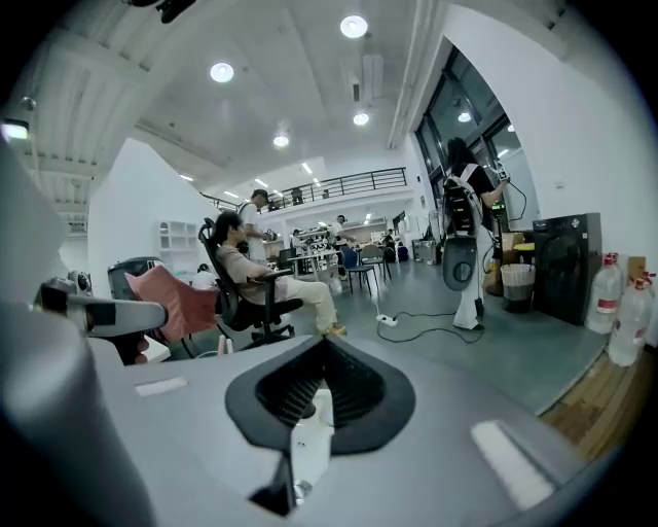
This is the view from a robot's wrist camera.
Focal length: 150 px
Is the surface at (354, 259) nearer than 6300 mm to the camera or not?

yep

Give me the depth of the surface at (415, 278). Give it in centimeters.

around 281.6 cm

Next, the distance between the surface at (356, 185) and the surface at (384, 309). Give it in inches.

around 208.2 in

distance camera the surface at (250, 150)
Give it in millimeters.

around 5426 mm

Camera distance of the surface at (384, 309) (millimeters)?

around 1781 mm

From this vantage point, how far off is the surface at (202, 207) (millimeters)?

around 3381 mm

